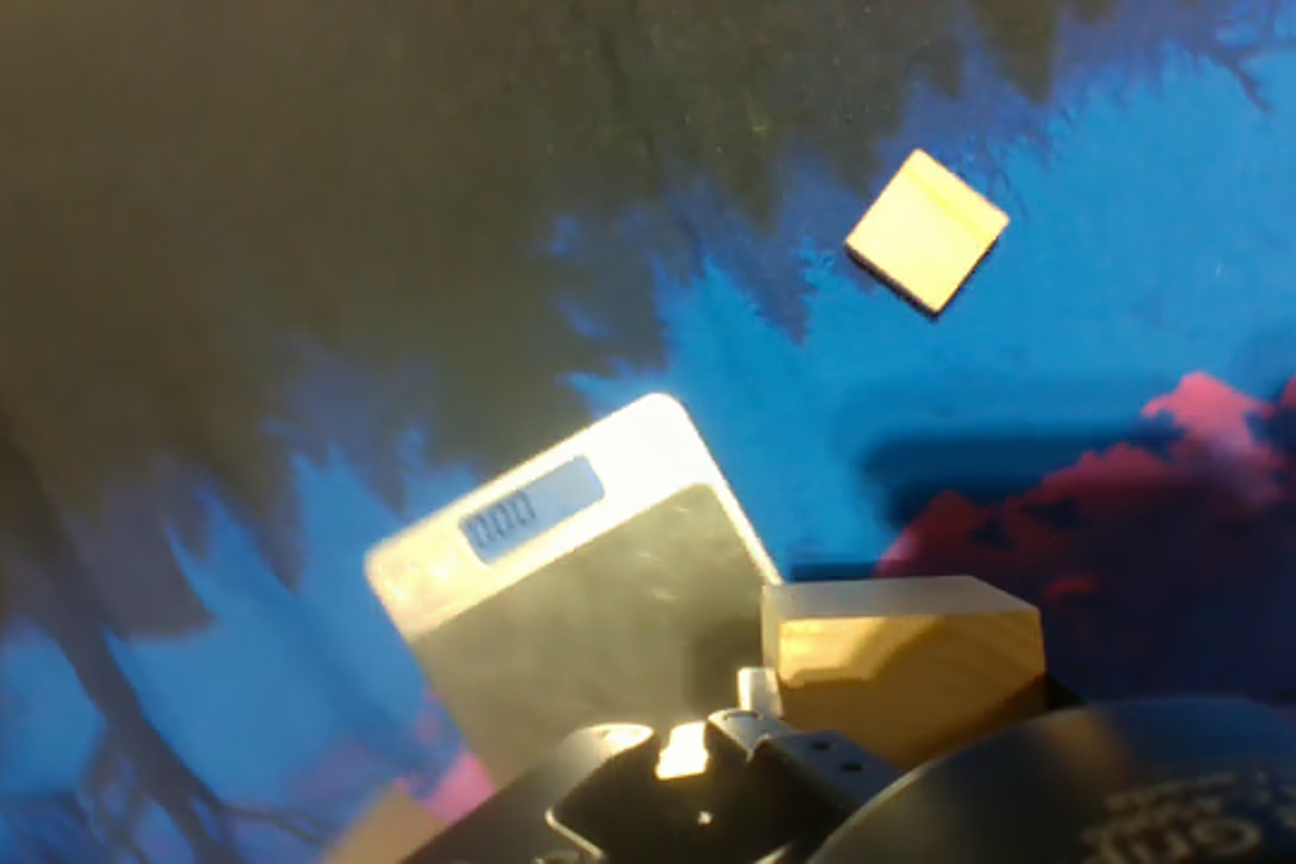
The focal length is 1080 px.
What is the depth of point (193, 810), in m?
0.340
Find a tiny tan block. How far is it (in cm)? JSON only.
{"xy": [927, 231], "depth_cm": 27.7}
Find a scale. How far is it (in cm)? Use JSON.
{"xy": [586, 613], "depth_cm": 31.1}
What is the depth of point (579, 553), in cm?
31.1
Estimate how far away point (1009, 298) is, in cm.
30.8
